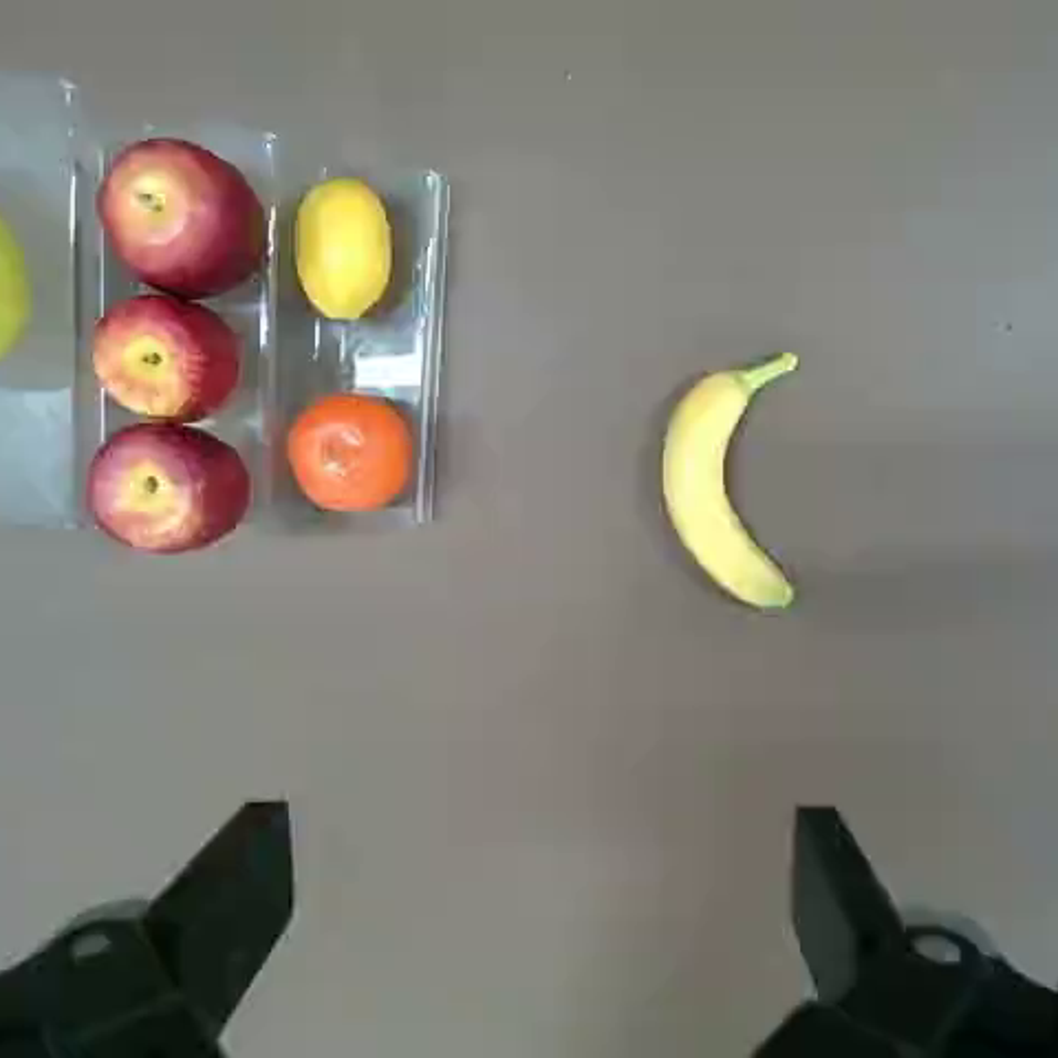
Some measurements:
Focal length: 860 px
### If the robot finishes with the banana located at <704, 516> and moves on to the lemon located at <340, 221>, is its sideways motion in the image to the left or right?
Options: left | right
left

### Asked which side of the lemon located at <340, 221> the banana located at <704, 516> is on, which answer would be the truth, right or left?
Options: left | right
right

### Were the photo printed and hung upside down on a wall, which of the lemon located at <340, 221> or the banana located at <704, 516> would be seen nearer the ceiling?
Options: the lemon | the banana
the banana

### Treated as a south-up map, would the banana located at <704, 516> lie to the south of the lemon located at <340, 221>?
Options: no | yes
no

